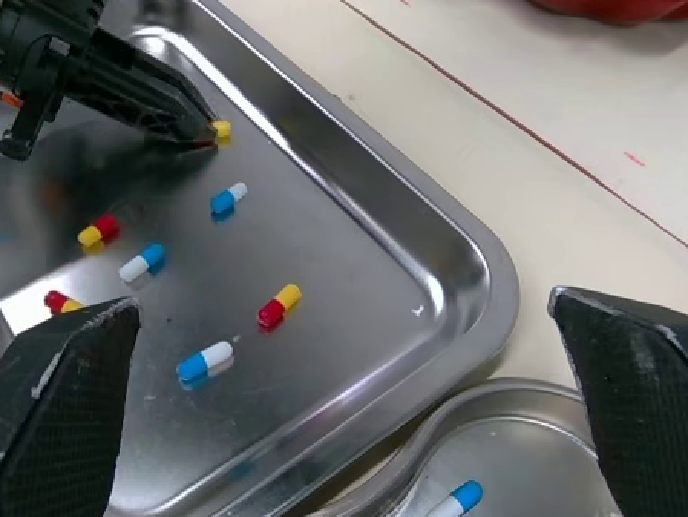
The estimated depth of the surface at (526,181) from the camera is 30.5 cm.
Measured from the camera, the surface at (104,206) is 27.3 cm away.
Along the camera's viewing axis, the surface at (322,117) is 29.8 cm out.
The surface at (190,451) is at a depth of 20.5 cm.
